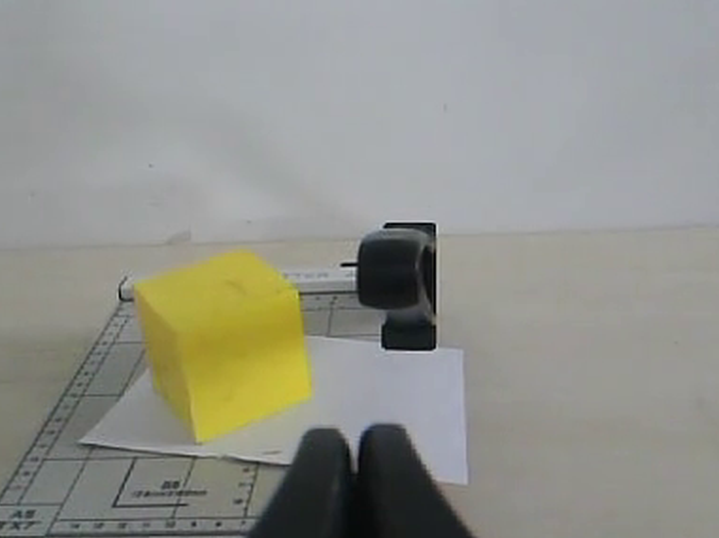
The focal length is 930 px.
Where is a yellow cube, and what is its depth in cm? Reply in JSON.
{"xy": [219, 319], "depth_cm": 42.0}
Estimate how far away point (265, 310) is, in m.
0.428
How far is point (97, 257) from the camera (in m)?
0.737
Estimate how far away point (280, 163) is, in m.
0.706
